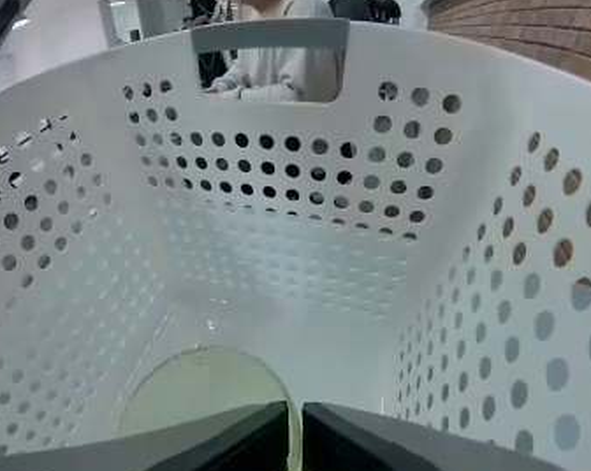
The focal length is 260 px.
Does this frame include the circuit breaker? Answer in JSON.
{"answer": false}
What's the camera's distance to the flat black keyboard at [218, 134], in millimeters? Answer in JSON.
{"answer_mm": null}
